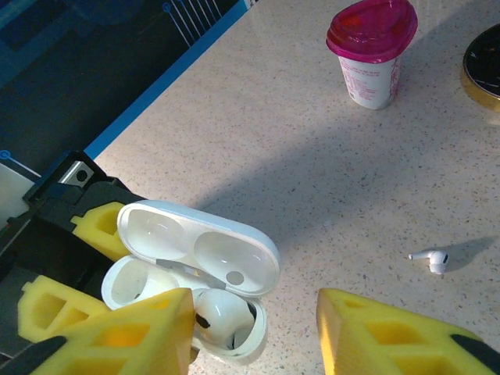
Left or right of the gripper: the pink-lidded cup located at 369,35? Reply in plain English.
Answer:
For the pink-lidded cup located at 369,35, it's right.
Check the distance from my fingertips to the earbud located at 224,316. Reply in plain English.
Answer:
Around 1.0 cm, I'd say.
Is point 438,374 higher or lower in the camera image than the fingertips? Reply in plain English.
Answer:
In the camera image, point 438,374 appears lower than the fingertips.
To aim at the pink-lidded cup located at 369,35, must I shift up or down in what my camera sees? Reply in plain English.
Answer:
Up in the wrist-cam view.
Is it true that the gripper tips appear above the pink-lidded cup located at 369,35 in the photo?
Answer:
No.
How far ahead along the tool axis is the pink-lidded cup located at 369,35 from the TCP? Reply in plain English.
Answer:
Roughly 30.2 cm.
